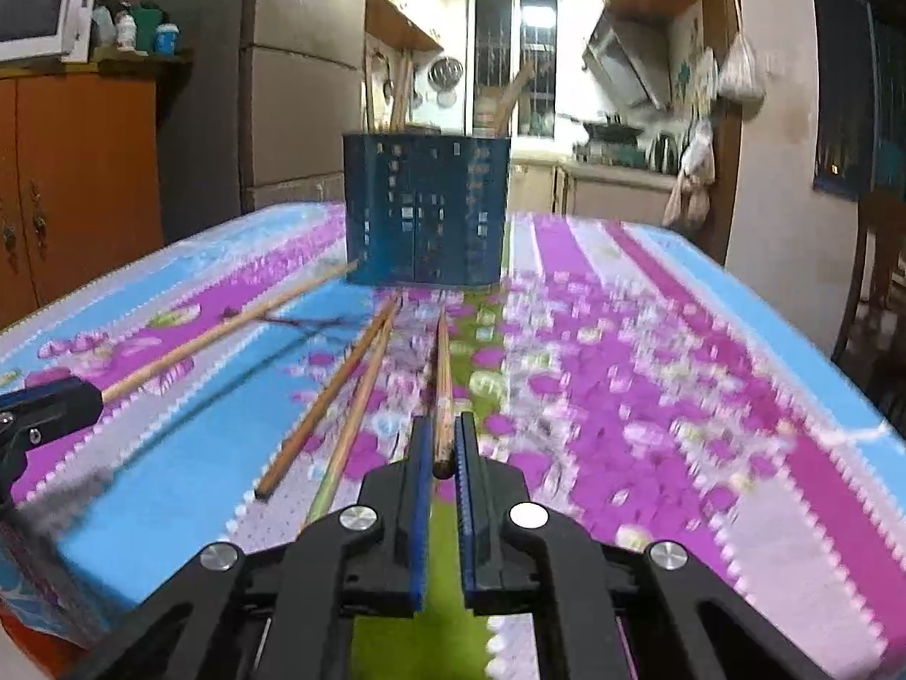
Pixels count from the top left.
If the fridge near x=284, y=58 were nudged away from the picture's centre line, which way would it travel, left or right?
left

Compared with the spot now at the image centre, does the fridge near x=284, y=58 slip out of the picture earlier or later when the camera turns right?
earlier

